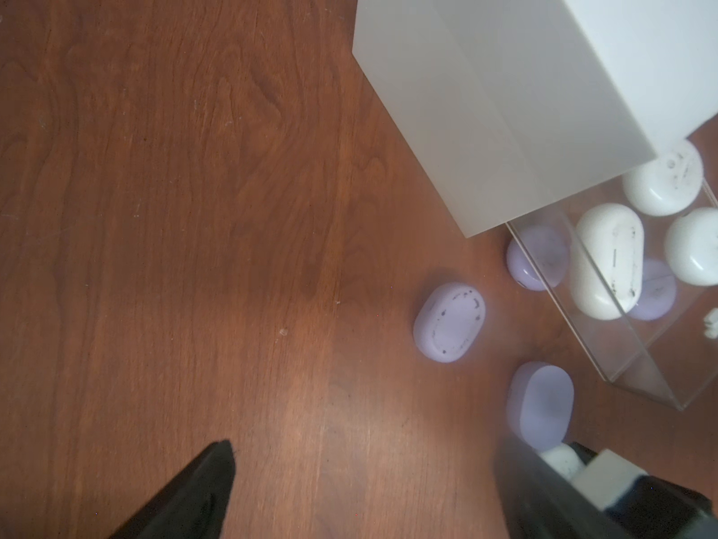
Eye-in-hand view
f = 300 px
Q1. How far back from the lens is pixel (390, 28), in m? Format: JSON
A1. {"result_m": 0.183}

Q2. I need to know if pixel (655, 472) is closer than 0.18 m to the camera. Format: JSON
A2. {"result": false}

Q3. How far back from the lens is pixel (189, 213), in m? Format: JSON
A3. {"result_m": 0.223}

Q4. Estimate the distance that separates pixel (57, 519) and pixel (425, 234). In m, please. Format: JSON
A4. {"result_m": 0.316}

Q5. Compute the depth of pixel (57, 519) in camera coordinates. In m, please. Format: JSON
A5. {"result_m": 0.204}

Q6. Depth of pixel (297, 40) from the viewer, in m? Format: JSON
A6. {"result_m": 0.238}

